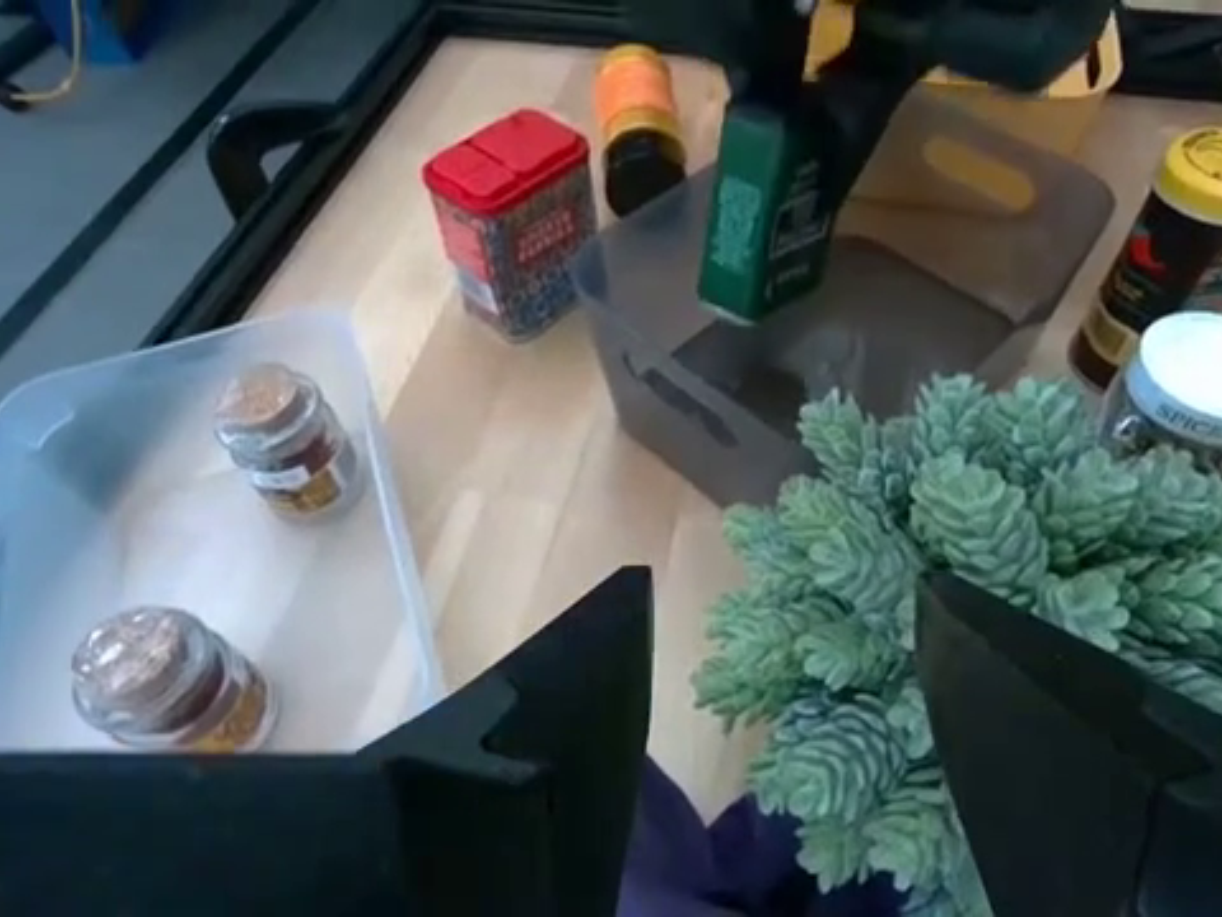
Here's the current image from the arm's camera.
<question>I need to know which of the red tin and the yellow-capped jar is farther from the camera.</question>
<answer>red tin</answer>
<question>What's the red tin's width? Answer in mm. Digits only.</question>
<answer>73</answer>
<question>what's the real distance the grey bin located at (889, 322) to the red tin located at (512, 217)
Answer in mm. Digits only.</question>
<answer>186</answer>
